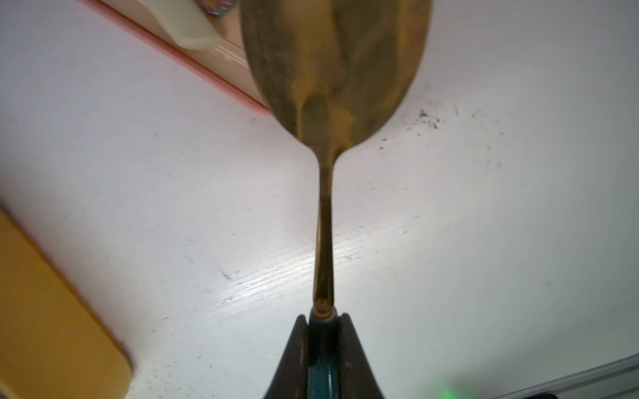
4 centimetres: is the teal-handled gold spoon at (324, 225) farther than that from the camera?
yes
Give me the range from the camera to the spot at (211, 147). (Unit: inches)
6.3 inches
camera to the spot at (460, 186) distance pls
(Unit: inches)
6.7 inches
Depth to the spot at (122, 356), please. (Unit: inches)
8.0 inches
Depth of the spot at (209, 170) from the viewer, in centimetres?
16.5 centimetres
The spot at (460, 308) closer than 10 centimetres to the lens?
no
